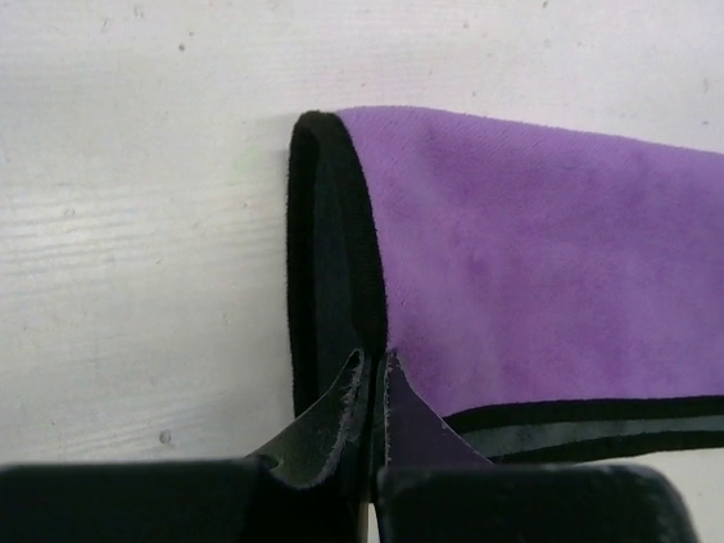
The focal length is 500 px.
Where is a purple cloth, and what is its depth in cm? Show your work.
Pixel: (562, 263)
Opposite edges: (574, 132), (574, 399)
Span in pixels = 399 - 132 = 267 px
Real span: about 11.9 cm
Depth = focal length * real span / span in pixels = 500 * 11.9 / 267 = 22.3 cm
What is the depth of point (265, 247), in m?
0.191
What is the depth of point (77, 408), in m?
0.170
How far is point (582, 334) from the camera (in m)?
0.228
